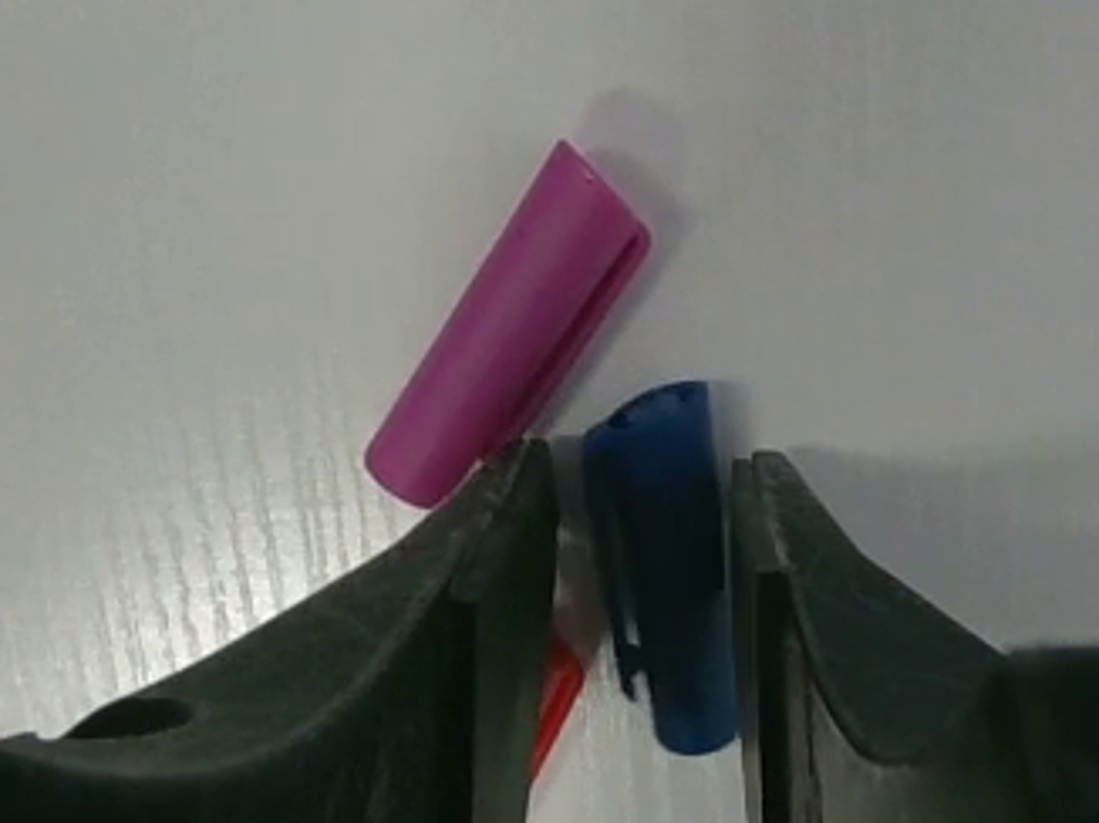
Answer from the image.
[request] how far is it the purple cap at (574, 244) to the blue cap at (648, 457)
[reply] About 25 millimetres, straight-line.
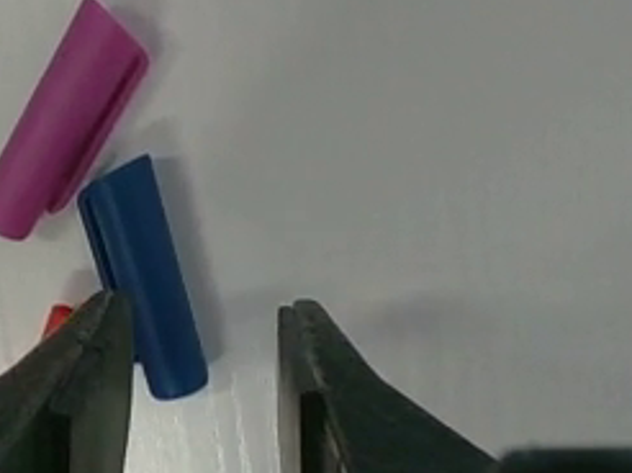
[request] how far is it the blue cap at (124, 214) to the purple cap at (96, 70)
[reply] About 24 millimetres, straight-line.
